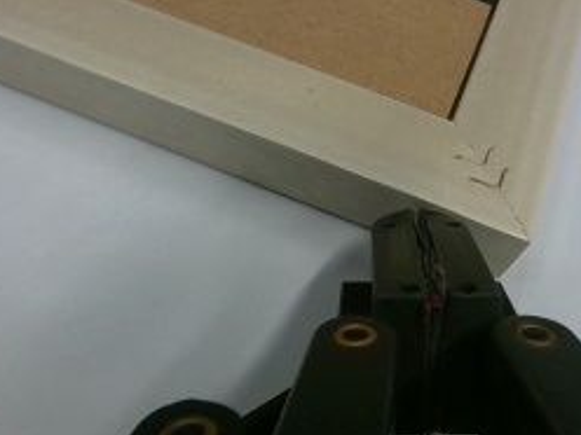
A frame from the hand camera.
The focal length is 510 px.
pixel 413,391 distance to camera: 8.0 centimeters
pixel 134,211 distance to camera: 15.4 centimeters
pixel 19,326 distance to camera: 13.8 centimeters
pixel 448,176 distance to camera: 12.4 centimeters
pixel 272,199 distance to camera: 15.6 centimeters
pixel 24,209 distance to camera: 15.4 centimeters
